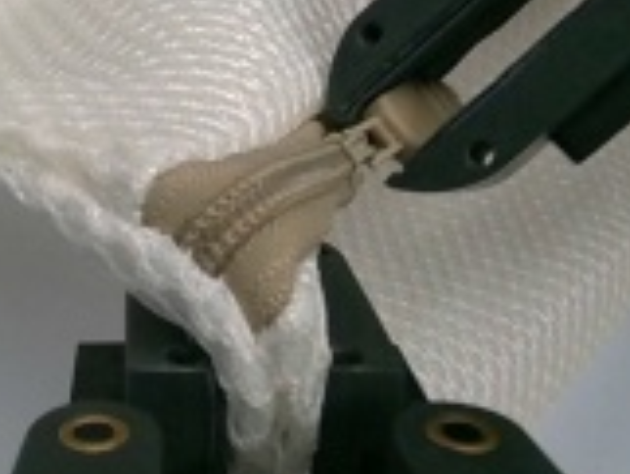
Along the camera's viewing axis, pixel (119, 115) is 8.9 cm out.
Pixel (248, 56) lies at roughly 10.8 cm from the camera.
Between pixel (271, 244) and pixel (64, 370), the object deeper in the scene is pixel (64, 370).
The beige zipper @ (252, 201) is at a depth of 8.6 cm.
The z-distance from the camera to pixel (565, 229) is 17.8 cm.
The estimated depth of pixel (115, 186) from the camera is 8.4 cm.
From where the picture was taken, pixel (33, 115) is about 8.8 cm away.
